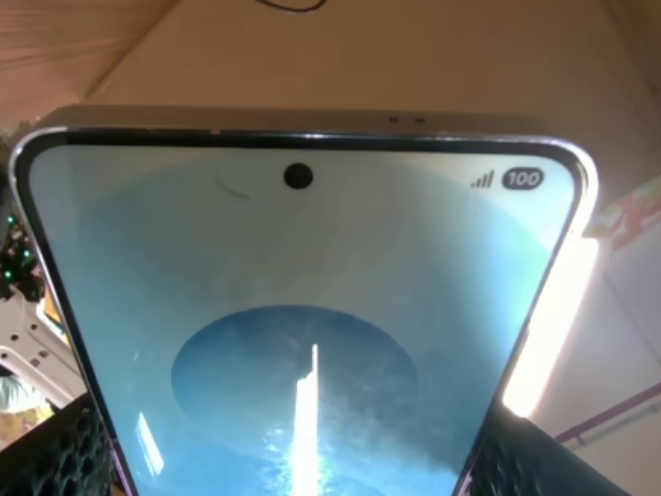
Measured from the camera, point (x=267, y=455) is 8.8 centimeters away.
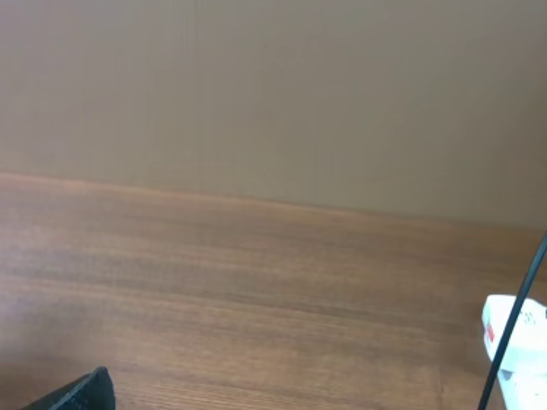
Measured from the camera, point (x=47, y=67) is 64.1 centimeters away.
